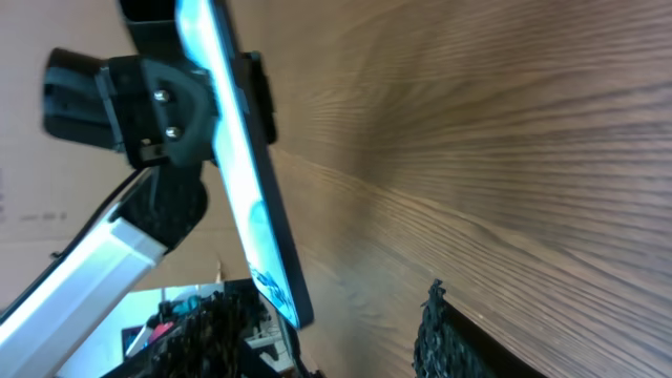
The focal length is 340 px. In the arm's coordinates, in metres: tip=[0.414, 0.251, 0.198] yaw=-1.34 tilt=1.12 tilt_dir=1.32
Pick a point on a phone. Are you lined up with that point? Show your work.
Phone: pixel (202, 17)
Spot straight below the gripper: (651, 252)
Error right in the picture ≈ -0.051 m
Error up in the picture ≈ 0.098 m
Picture right, in the arm's axes = (cos(yaw), sin(yaw)) = (cos(-1.34), sin(-1.34)) = (0.229, -0.973)
Picture up, in the arm's axes = (-sin(yaw), cos(yaw)) = (0.973, 0.229)
Move = error right * picture right + error up * picture up = -0.051 * (0.229, -0.973) + 0.098 * (0.973, 0.229) = (0.084, 0.072) m
New position = tip + move = (0.414, 0.251) + (0.084, 0.072) = (0.498, 0.323) m
Length of the move = sqrt(0.084^2 + 0.072^2) = 0.111 m
Lined up (within 0.02 m)? 0.111 >= 0.02, so no
